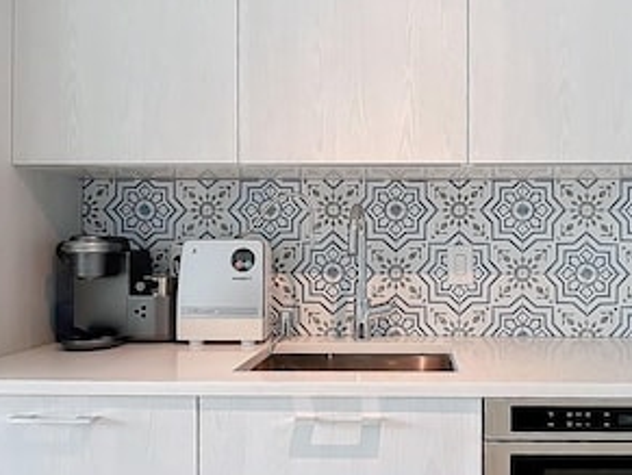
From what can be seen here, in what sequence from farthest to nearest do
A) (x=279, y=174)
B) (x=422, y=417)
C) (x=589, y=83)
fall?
1. (x=279, y=174)
2. (x=589, y=83)
3. (x=422, y=417)

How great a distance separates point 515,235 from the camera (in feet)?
9.14

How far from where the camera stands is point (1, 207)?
2.48 meters

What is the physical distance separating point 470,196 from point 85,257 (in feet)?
3.51

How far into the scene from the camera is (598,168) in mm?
2442

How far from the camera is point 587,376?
202cm

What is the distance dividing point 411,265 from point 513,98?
2.14 feet

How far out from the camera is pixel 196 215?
290 cm

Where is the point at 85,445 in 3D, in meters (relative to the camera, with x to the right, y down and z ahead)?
(-0.47, 0.43, 2.07)

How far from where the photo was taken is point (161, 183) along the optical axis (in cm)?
291

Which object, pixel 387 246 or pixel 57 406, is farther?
pixel 387 246

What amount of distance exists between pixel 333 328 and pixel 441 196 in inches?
19.6

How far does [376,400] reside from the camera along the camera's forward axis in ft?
6.55

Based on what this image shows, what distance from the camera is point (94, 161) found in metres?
2.51

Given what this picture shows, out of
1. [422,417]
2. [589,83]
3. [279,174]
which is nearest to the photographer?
[422,417]

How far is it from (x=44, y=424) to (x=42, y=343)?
68 cm

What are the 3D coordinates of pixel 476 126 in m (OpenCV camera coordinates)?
(0.40, -0.27, 2.39)

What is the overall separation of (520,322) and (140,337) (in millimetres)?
1068

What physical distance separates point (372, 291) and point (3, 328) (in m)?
0.99

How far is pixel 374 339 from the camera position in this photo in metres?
2.82

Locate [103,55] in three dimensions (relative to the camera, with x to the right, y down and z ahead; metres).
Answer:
(-0.53, -0.46, 2.51)

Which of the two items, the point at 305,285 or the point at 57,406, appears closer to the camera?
the point at 57,406

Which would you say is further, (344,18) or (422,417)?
(344,18)
